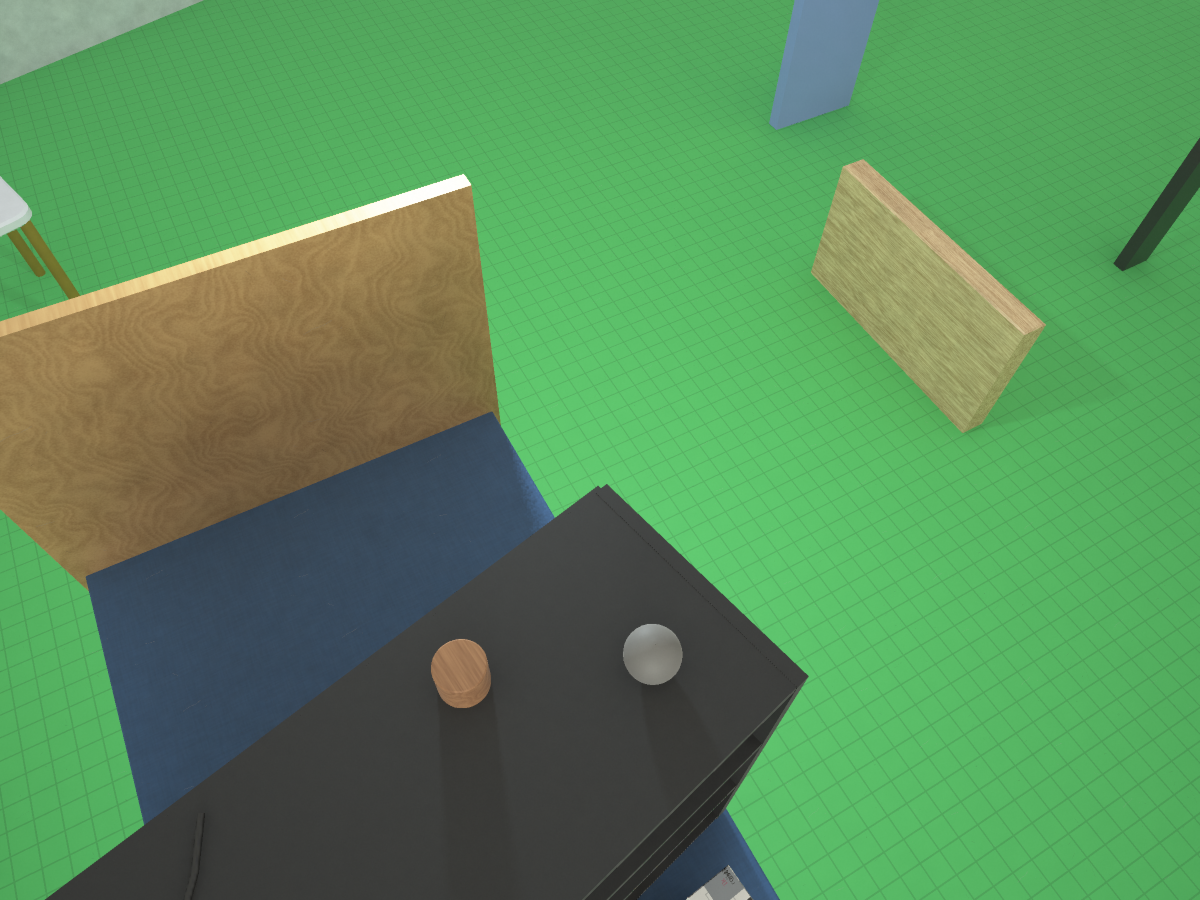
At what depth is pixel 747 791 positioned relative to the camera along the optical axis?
176.6 centimetres

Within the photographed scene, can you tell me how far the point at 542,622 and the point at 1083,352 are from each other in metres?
2.352

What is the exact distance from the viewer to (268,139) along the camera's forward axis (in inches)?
114.83

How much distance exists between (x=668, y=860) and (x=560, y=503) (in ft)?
4.209

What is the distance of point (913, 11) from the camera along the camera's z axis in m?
3.460

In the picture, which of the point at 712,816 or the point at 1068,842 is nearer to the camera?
the point at 712,816

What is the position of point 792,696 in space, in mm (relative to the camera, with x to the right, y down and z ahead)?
(135, 173, 611)

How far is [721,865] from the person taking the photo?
3.001 ft

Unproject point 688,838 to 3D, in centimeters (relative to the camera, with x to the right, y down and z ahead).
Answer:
(9.3, 40.9, 91.6)

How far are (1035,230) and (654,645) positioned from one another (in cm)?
268.4

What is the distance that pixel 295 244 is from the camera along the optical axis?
87.1 cm

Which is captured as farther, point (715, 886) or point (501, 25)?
point (501, 25)

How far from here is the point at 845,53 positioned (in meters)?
2.885

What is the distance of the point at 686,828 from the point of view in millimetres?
794

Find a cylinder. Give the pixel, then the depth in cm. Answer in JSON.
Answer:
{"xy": [461, 673], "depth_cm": 56.1}

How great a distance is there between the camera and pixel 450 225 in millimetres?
951

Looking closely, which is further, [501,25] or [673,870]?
[501,25]

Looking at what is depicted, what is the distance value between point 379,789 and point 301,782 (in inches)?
1.97
